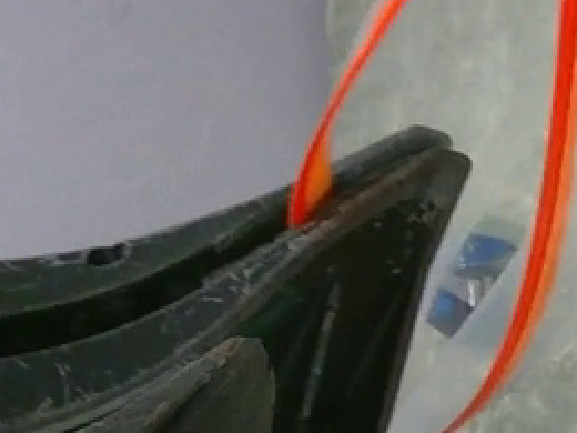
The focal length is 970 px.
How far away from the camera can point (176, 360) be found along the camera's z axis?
20.0 cm

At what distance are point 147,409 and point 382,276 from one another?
0.370 feet

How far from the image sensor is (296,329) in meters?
0.215

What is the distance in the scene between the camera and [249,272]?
0.210 m

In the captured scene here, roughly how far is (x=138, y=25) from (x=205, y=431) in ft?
2.113

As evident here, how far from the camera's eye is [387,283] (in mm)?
224

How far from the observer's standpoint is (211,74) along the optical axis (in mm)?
752

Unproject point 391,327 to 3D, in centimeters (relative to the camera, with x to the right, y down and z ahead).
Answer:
(2.5, 2.7, 23.0)

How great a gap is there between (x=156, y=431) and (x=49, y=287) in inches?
4.49

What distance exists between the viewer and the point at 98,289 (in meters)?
0.215

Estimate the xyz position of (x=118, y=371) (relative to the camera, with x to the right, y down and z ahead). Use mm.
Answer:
(-32, 31, 198)

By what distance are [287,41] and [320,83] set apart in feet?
0.137

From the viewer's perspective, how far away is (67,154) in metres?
0.717

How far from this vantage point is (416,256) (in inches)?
8.85

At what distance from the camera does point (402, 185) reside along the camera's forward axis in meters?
0.215

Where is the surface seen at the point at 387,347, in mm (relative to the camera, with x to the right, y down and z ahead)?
(24, 31, 231)
